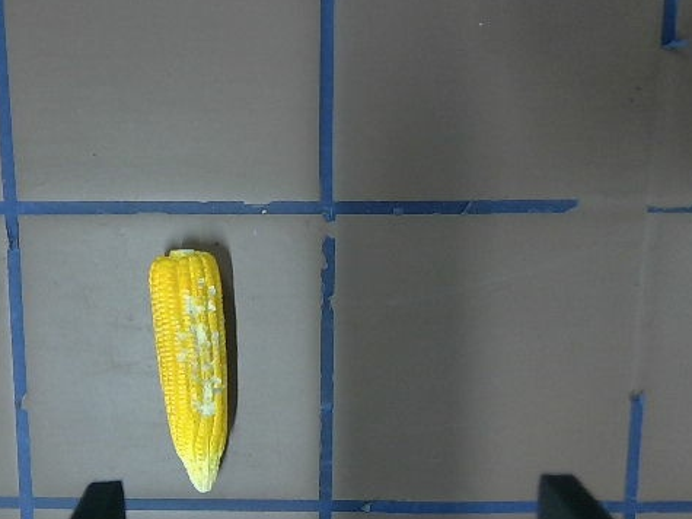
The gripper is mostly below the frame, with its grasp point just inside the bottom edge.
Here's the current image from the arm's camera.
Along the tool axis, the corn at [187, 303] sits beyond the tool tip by 30.9 cm.
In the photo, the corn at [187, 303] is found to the left of the gripper.
